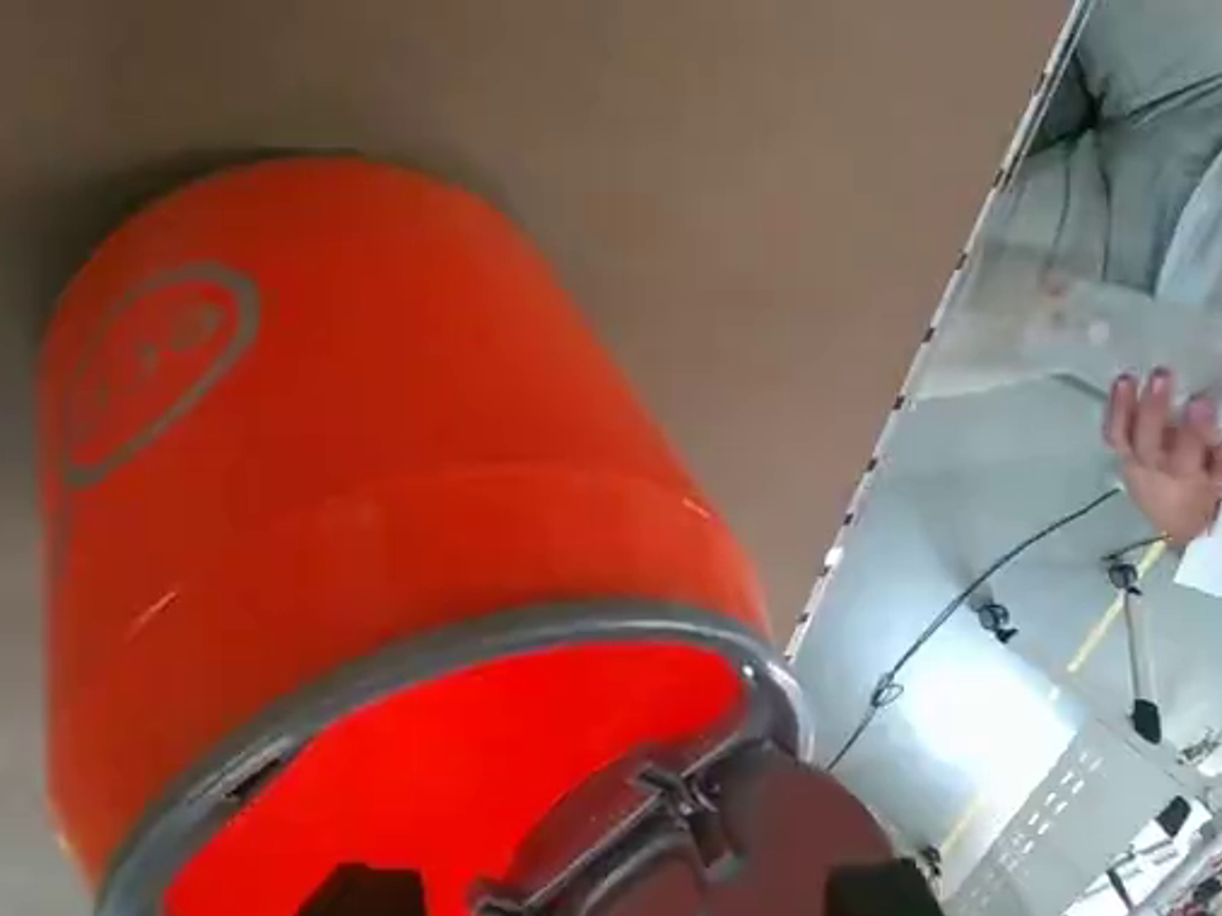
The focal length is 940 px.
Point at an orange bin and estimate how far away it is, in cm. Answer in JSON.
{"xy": [343, 444], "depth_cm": 18.5}
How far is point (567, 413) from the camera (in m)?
0.211
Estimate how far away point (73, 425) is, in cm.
22.3
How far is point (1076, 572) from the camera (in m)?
2.341
